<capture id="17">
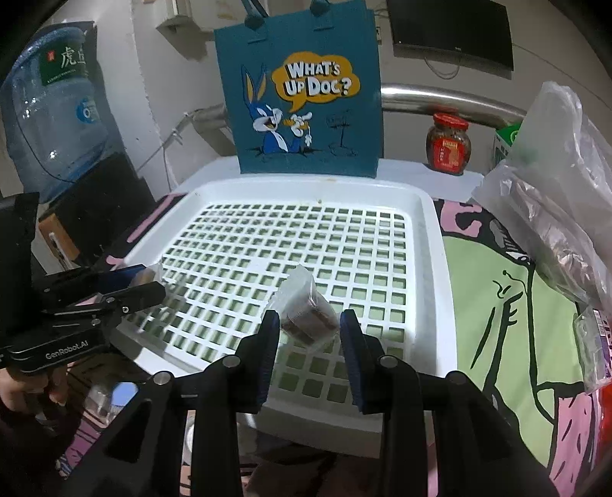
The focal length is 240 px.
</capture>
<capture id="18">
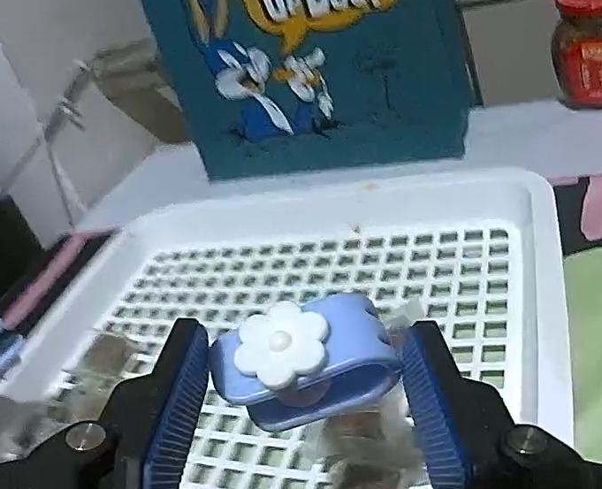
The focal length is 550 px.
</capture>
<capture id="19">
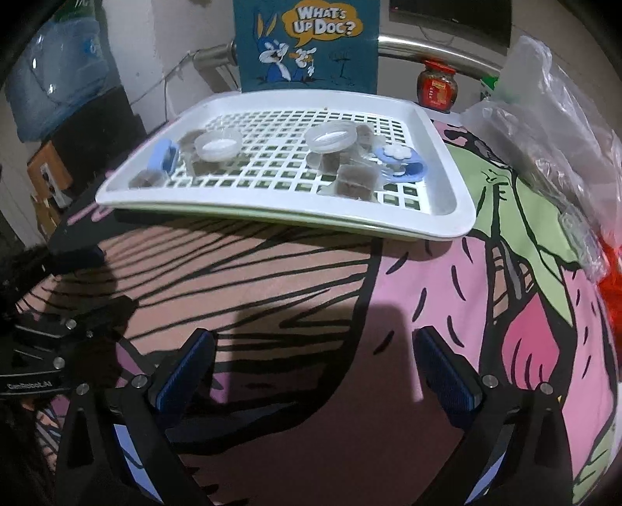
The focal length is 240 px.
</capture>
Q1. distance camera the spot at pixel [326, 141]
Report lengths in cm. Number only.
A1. 16.5

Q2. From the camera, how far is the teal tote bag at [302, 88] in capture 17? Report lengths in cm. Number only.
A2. 30.0

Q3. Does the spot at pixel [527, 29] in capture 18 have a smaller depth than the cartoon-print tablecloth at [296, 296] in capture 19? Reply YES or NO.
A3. NO

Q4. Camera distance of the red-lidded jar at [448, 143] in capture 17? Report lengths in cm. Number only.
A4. 30.1

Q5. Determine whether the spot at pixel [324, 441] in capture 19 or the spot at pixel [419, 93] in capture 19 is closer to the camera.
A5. spot at pixel [324, 441] in capture 19

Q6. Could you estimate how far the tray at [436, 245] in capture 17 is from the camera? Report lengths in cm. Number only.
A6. 17.1

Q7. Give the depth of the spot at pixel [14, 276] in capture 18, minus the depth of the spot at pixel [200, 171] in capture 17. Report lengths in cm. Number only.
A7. 12.2

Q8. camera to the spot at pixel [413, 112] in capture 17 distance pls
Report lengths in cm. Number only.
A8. 34.4

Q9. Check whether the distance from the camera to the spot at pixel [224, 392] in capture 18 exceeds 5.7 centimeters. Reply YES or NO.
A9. YES

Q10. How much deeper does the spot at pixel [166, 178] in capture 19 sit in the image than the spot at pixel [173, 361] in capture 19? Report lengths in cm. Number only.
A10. 10.5

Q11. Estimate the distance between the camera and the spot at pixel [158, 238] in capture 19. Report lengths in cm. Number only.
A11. 16.0

